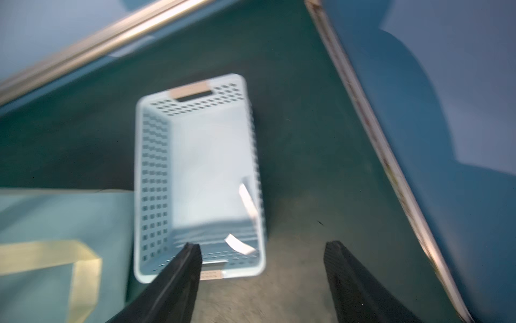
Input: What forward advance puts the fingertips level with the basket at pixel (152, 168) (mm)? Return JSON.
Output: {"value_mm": 248}
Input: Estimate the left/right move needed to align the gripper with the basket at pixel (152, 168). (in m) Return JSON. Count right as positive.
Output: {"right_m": -0.215}
